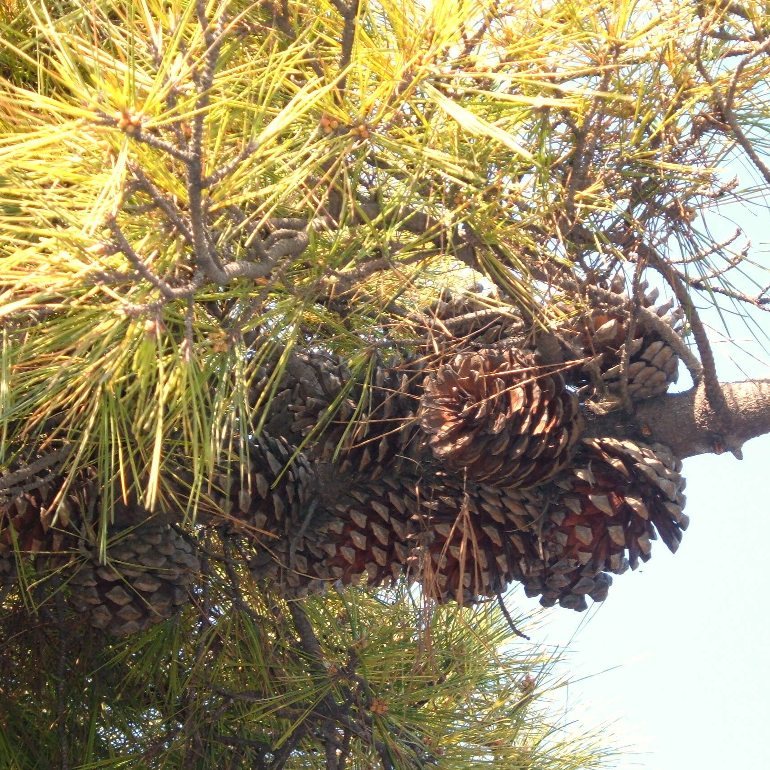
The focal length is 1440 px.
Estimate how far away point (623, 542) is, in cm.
68.8
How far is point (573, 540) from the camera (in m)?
0.693
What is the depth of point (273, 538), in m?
0.731
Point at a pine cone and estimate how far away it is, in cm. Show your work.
Pixel: (608, 518)
Edges: (542, 603), (664, 447)
Size in the image = sqrt((664 - 542)^2 + (603 - 447)^2) = 198 px
Real size: about 9.5 cm
Distance = focal length * real size / size in the image = 1440 * 9.5 / 198 = 69.1 cm
